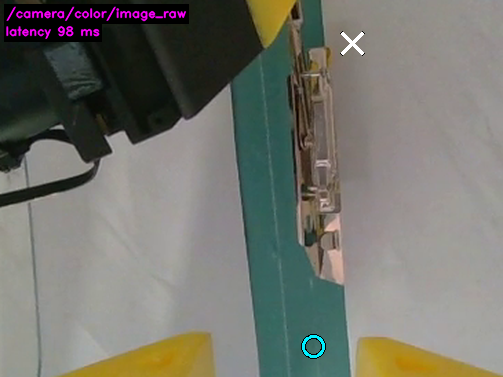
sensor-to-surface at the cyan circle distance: 268 mm
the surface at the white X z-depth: 235 mm
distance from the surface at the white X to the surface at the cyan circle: 146 mm
